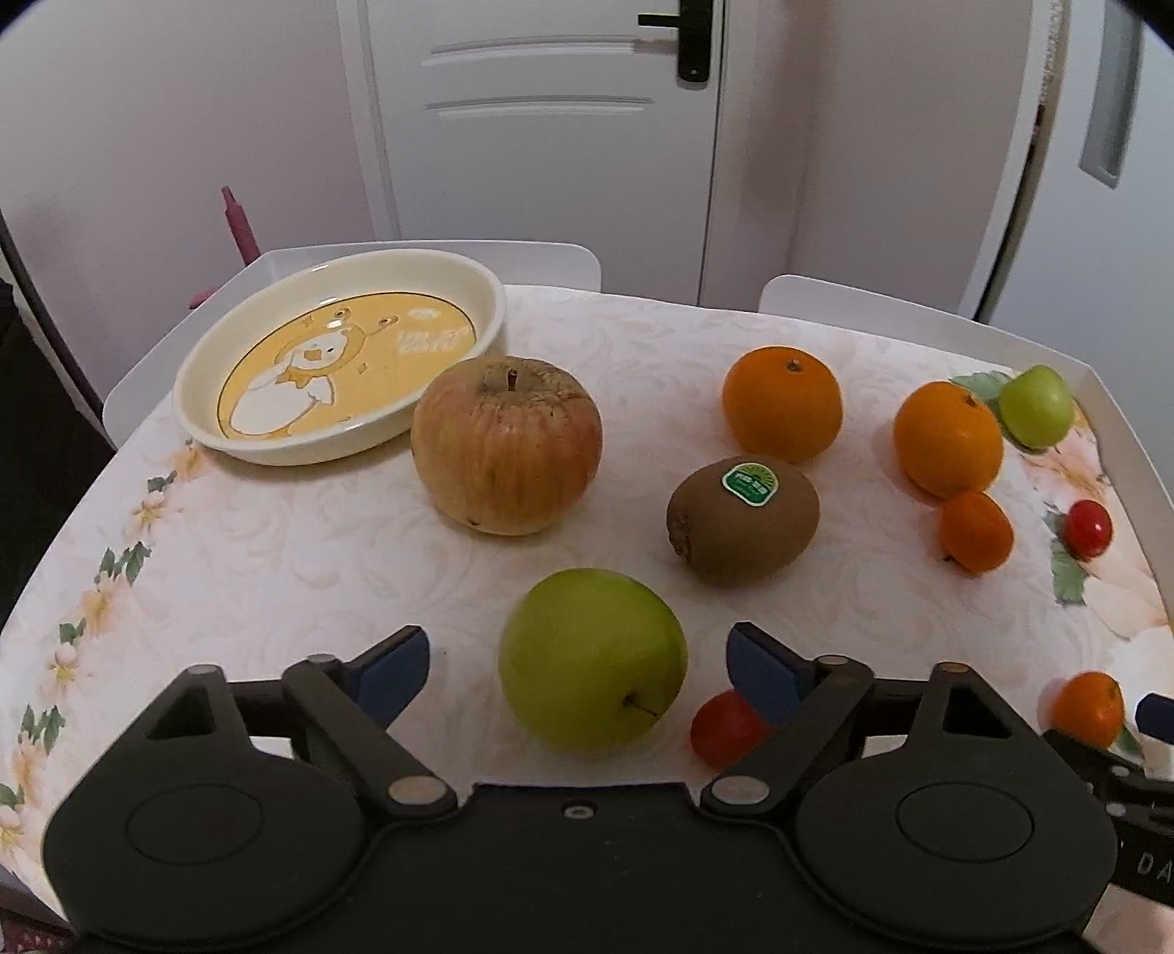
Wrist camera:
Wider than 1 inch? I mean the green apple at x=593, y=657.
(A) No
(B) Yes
(B)

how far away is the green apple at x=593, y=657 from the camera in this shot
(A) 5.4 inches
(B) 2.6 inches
(A)

